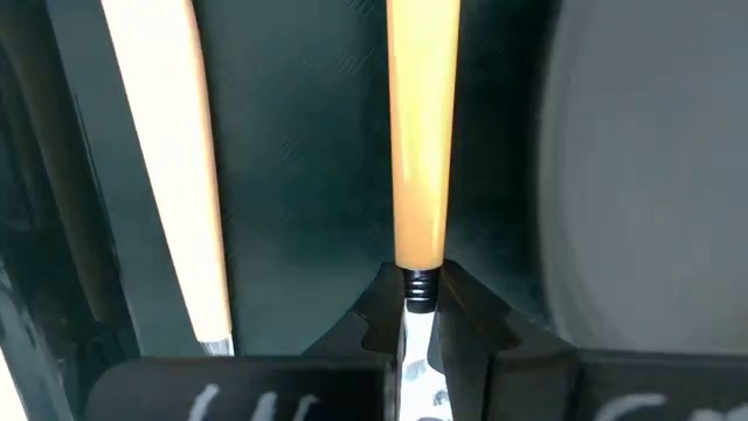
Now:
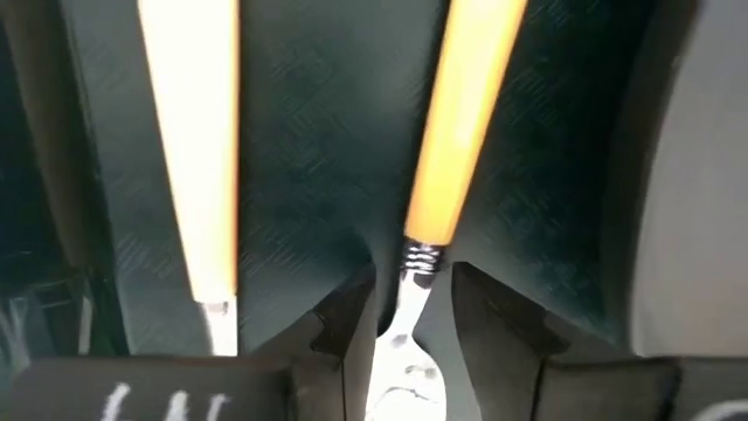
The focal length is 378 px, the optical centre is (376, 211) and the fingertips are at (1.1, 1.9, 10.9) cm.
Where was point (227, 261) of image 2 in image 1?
[221, 304]
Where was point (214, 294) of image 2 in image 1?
[213, 333]
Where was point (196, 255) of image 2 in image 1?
[194, 303]
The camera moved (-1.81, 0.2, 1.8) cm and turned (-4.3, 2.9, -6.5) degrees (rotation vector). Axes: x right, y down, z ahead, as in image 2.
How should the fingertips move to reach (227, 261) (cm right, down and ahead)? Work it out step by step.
Same point in image 1: (221, 304)
Lens distortion: small
With the camera's turn undone = (221, 304) rotated by (4.3, -2.9, 6.5) degrees = (192, 257)
Shift in x = 192 - 227 = -35 px
Pixels from centre = 192 - 376 = -184 px
Depth = (focal length × move right - pixels from centre × move ahead) / shift = (378 × (-1.81) - (-184) × 1.8) / (-35) = (-684.18 - (-331.2)) / (-35) = -352.98 / (-35) = 10.1 cm
Right of the camera = (x - centre x) × depth / focal length = (227 - 376) × 10.1 / 378 = -4.0 cm
Down from the camera = (y - centre y) × depth / focal length = (261 - 211) × 10.1 / 378 = 1.3 cm
From the fingertips = (right, down, depth) - fingertips = (-4.0, 1.3, 10.1) - (1.1, 1.9, 10.9) = (-5.1, -0.6, -0.8) cm
Between the fingers? no
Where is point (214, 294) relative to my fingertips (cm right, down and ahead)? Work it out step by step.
Same point in image 1: (213, 333)
Lens distortion: small
With the camera's turn undone = (213, 333) rotated by (4.3, -2.9, 6.5) degrees = (182, 285)
Shift in x = 182 - 214 = -32 px
Pixels from centre = 182 - 376 = -194 px
Depth = (focal length × move right - pixels from centre × move ahead) / shift = (378 × (-1.81) - (-194) × 1.8) / (-32) = (-684.18 - (-349.2)) / (-32) = -334.98 / (-32) = 10.5 cm
Right of the camera = (x - centre x) × depth / focal length = (214 - 376) × 10.5 / 378 = -4.5 cm
Down from the camera = (y - centre y) × depth / focal length = (294 - 211) × 10.5 / 378 = 2.3 cm
From the fingertips = (right, down, depth) - fingertips = (-4.5, 2.3, 10.5) - (1.1, 1.9, 10.9) = (-5.6, 0.4, -0.4) cm
Between the fingers? no
